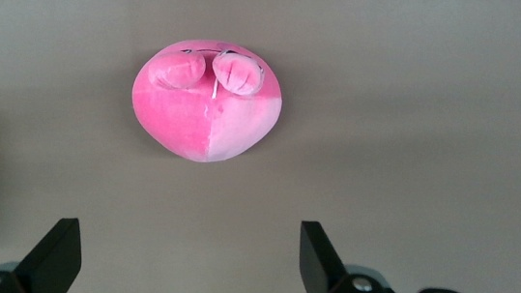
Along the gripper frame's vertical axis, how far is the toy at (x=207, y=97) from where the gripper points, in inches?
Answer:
up 1.1
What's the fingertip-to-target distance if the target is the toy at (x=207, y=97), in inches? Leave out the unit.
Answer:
9.6
